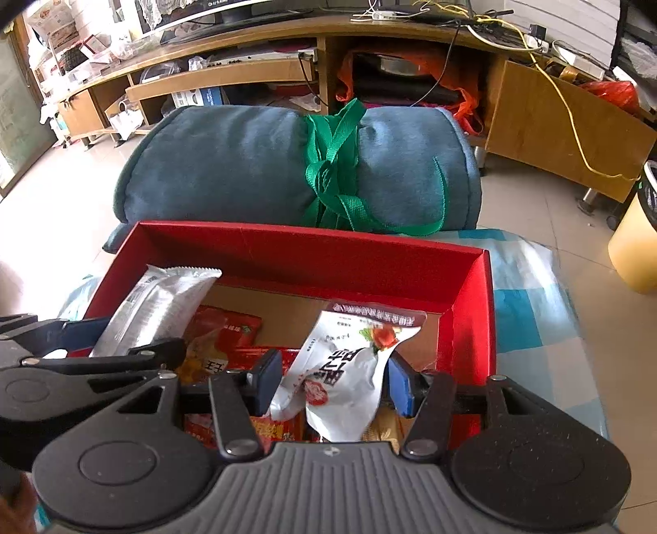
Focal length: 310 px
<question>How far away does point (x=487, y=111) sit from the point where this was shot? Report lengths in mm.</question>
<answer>577 mm</answer>
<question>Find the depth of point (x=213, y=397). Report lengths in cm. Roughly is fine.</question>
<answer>8 cm</answer>
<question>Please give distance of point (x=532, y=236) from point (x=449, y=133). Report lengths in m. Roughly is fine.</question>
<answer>0.51 m</answer>
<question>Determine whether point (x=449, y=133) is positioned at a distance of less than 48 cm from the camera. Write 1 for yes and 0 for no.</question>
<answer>1</answer>
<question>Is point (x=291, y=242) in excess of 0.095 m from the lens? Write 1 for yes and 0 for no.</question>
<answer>1</answer>
